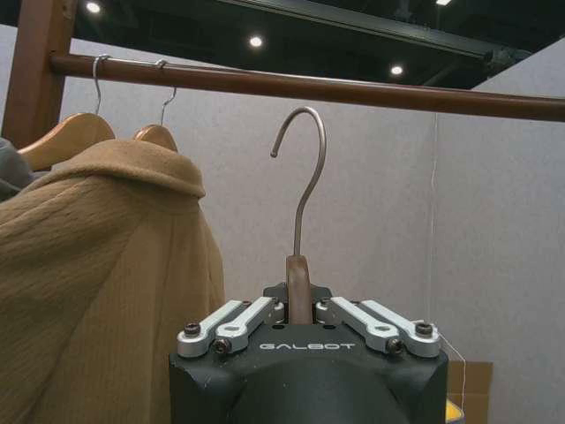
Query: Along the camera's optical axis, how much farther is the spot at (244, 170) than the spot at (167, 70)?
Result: 57.5 cm
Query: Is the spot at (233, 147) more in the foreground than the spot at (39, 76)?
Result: no
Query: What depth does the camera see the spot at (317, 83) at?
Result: 36.8 cm
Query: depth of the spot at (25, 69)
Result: 37.6 cm
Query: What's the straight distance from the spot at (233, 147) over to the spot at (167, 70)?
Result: 57.3 cm
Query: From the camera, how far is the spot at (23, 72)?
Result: 37.6 cm
